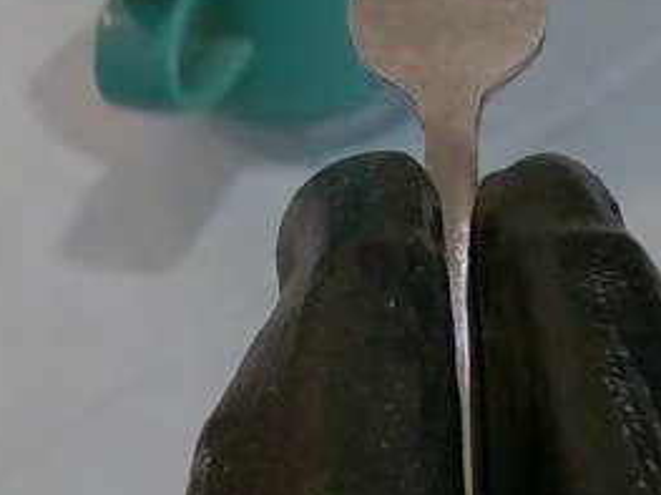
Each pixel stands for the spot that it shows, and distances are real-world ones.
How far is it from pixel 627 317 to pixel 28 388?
13.4 centimetres

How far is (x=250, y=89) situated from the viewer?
0.194 m

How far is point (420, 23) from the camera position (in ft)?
0.395

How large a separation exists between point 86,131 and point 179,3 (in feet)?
0.253

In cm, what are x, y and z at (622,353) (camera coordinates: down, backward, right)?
(0.7, -6.6, 1.9)

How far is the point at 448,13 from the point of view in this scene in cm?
12.0

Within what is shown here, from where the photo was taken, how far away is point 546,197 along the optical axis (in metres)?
0.088

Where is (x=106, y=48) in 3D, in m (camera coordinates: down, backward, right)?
(-0.033, -0.167, -0.037)

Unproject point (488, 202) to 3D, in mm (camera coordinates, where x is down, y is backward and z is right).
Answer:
(-4, -91, 14)

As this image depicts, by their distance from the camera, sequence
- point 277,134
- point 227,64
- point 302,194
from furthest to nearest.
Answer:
point 277,134, point 227,64, point 302,194

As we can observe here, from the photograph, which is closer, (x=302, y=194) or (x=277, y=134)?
(x=302, y=194)

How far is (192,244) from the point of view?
20.1 cm

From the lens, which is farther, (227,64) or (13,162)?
(13,162)

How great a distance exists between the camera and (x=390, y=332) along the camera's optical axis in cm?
6.8

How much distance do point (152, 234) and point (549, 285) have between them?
0.141 meters

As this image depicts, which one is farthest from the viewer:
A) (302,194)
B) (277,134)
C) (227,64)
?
(277,134)

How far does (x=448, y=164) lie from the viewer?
109mm

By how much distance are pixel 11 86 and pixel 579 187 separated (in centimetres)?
19.2

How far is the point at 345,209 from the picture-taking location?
88mm

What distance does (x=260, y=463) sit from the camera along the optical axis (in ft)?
0.204

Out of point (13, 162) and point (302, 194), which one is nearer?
point (302, 194)
